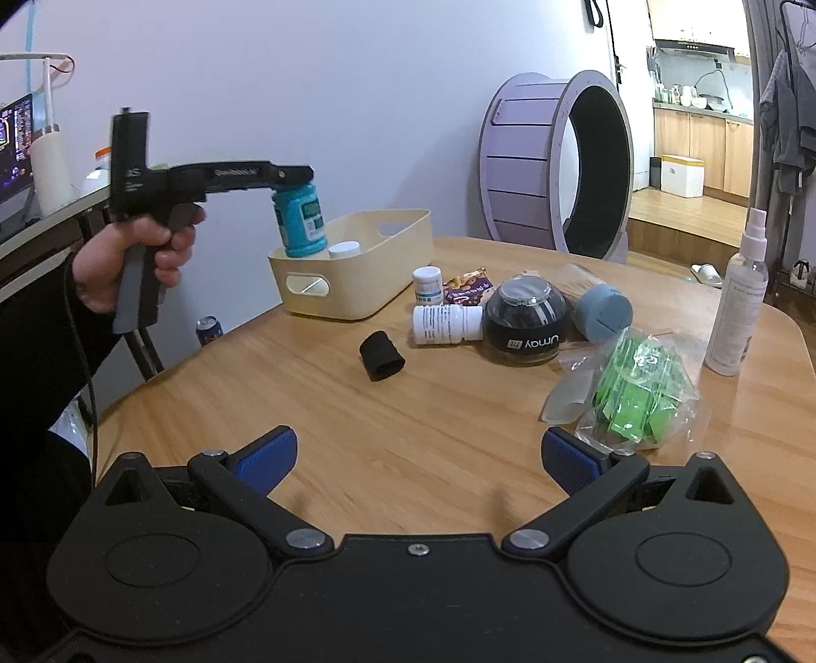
(1) With two side-by-side cameras at this spot, which would have the bigger pixel offset between views: the purple wheel or the black dome?
Solution: The black dome.
(2) If the camera's far clipping plane were pulled steadily inward, which of the purple wheel or the black dome would get clipped first?
Solution: The purple wheel.
